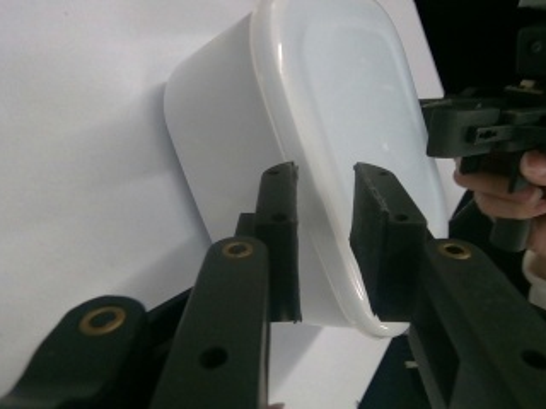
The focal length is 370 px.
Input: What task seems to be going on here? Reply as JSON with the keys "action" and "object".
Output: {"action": "gripping or handling", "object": "white lidded container"}
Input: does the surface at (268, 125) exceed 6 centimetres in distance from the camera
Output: yes
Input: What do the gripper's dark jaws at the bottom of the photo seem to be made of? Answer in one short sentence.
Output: They seem to be made of black plastic, with brass-coloured metal inserts in some of the holes.
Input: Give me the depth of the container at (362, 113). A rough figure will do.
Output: 14 centimetres
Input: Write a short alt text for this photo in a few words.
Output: Black gripper jaws around a white container's rim
